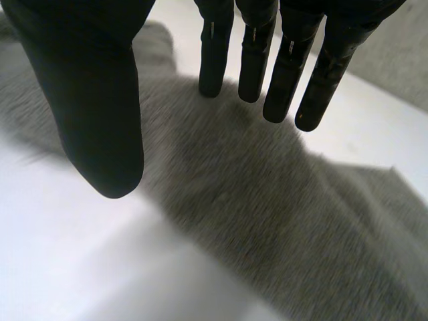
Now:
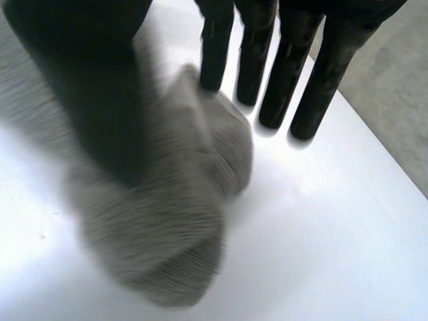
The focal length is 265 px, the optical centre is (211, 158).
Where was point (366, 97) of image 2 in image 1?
[359, 59]
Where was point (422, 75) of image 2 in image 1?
[405, 19]
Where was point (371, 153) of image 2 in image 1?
[388, 104]
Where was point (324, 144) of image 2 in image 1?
[347, 105]
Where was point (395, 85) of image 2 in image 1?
[383, 38]
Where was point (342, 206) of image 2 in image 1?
[394, 151]
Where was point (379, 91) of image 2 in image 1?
[370, 49]
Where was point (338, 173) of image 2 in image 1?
[372, 125]
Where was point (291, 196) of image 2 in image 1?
[347, 152]
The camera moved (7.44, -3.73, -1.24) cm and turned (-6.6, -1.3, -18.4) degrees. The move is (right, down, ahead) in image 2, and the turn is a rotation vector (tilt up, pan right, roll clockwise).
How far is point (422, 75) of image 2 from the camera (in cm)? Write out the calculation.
Same point in image 1: (405, 19)
Lens distortion: small
Corrected for the turn = (405, 19) rotated by (6.6, 1.3, 18.4) degrees = (468, 52)
Shift in x = 468 - 422 = 46 px
Pixels from centre = 468 - 211 = 257 px
Depth = (focal length × move right - pixels from centre × move ahead) / shift = (265 × 7.44 - 257 × (-1.24)) / 46 = (1971.6 - (-318.68)) / 46 = 2290.28 / 46 = 49.8 cm
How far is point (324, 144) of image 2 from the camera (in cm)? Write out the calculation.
Same point in image 1: (347, 105)
Lens distortion: small
Corrected for the turn = (347, 105) rotated by (6.6, 1.3, 18.4) degrees = (373, 121)
Shift in x = 373 - 324 = 49 px
Pixels from centre = 373 - 211 = 162 px
Depth = (focal length × move right - pixels from centre × move ahead) / shift = (265 × 7.44 - 162 × (-1.24)) / 49 = (1971.6 - (-200.88)) / 49 = 2172.48 / 49 = 44.3 cm
